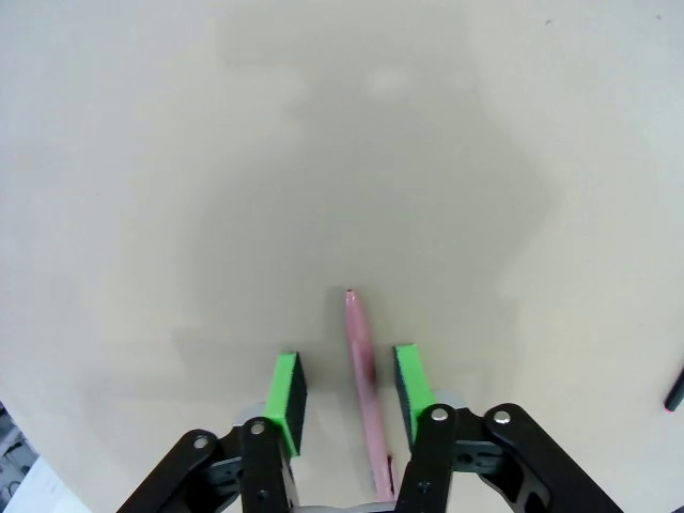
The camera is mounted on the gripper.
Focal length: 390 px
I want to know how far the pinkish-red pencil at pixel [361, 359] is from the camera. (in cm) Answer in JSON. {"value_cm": 15.1}
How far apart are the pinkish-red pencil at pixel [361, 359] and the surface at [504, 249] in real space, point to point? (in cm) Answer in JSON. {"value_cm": 7.0}
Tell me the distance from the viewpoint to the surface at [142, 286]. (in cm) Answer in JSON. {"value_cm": 14.7}
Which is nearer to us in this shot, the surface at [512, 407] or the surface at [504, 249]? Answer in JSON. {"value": "surface at [512, 407]"}
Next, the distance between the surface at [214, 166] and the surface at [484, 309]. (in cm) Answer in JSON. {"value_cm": 11.4}
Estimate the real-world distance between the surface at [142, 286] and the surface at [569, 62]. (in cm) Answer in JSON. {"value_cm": 18.5}
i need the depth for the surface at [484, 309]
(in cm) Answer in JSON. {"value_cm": 14.6}
